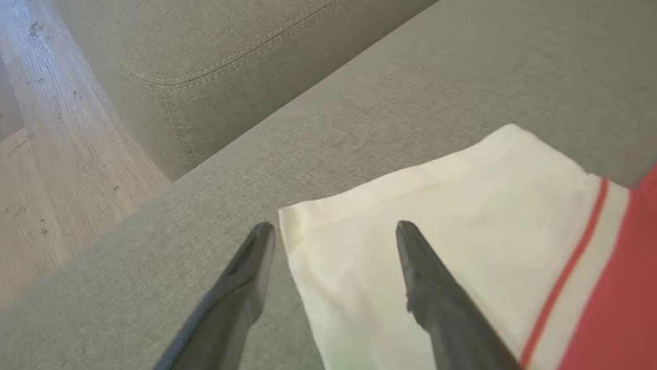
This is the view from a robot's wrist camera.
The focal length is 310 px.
Query: I need the actual distance from the spot at (x=438, y=271) to the spot at (x=90, y=86), not the on-screen one. Measure in mm. Number only.
Result: 987
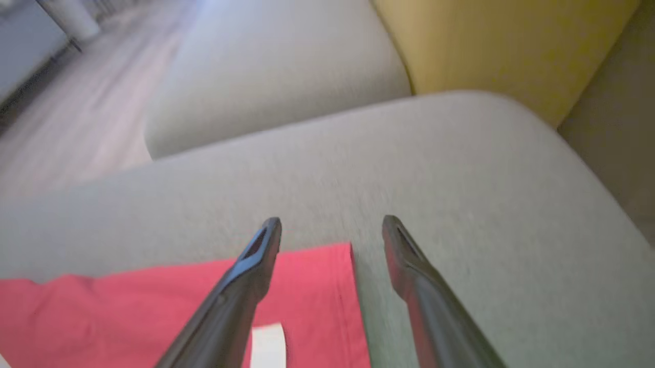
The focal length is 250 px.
Query: I need the actual distance from the spot at (x=510, y=134) to the spot at (x=339, y=51), not the on-screen one. Measure in mm. Number only.
Result: 337
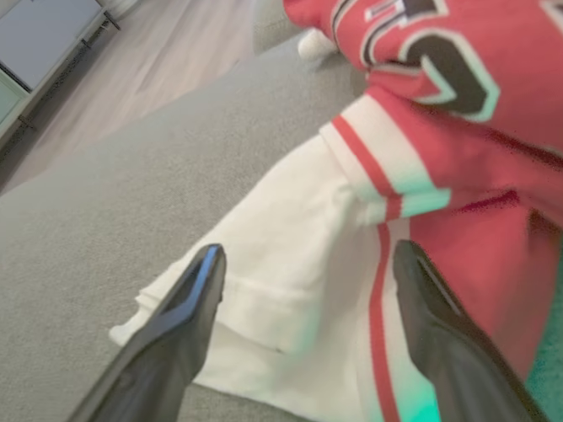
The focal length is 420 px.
Query: I need the actual distance from the spot at (x=426, y=8) to the spot at (x=255, y=221), not the on-screen one. Measure in mm. Number only.
Result: 76
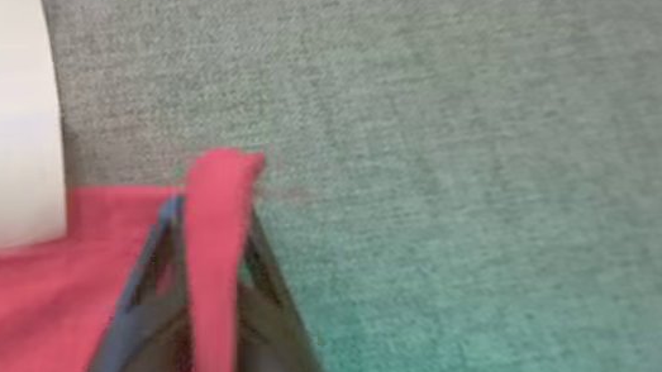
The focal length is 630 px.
Query: I need the actual distance from the spot at (x=560, y=52) to the spot at (x=441, y=333), not the on-screen one. Measure in mm. Number only.
Result: 57
